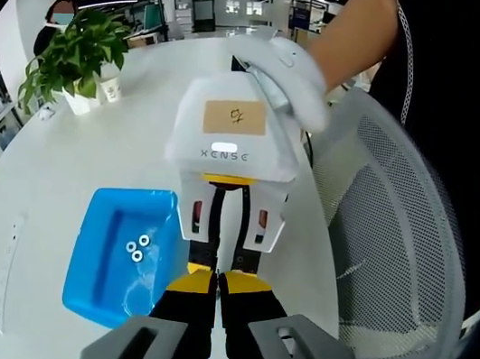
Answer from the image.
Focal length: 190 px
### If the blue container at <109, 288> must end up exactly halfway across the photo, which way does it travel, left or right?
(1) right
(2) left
1

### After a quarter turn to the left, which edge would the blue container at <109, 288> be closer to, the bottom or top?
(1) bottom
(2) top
1

